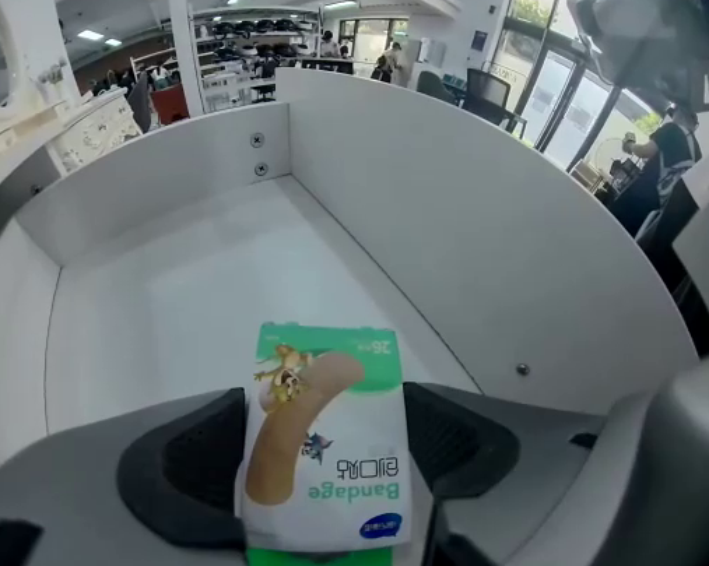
**Question:** In terms of distance from the camera, does pixel <188, 380> exceed pixel <143, 242>? Return a boolean.
**Answer:** False

**Question:** In terms of distance from the camera, does the bandage box @ <322, 394> exceed pixel <295, 187>? Return a boolean.
**Answer:** False

**Question:** In terms of distance from the camera, does pixel <395, 309> exceed pixel <515, 222>? Return a boolean.
**Answer:** True

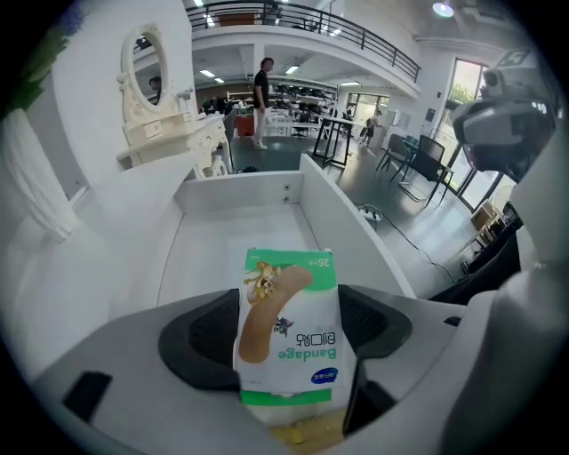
**Question:** In terms of distance from the camera, does pixel <406, 216> exceed the small green-and-white bandage box @ <290, 330>? Return a boolean.
**Answer:** True

**Question:** In terms of distance from the camera, does pixel <232, 198> exceed pixel <349, 166>? Return a boolean.
**Answer:** False

**Question:** In terms of distance from the camera, does pixel <204, 232> exceed pixel <270, 190>? Return a boolean.
**Answer:** False

